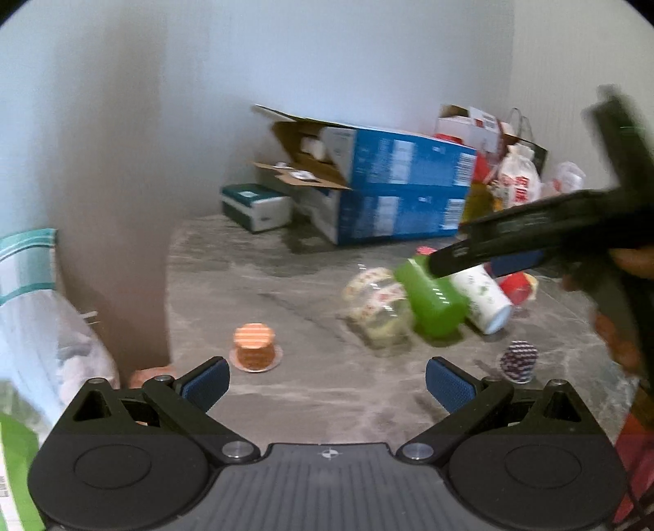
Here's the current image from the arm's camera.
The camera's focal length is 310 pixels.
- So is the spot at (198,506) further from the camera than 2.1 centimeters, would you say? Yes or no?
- yes
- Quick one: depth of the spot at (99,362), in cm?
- 48.5 centimeters
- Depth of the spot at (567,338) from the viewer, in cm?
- 35.0 centimeters
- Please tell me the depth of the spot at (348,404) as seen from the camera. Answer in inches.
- 10.2 inches
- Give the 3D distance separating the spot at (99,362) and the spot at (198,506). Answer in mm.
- 638 millimeters
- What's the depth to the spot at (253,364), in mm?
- 279 millimeters
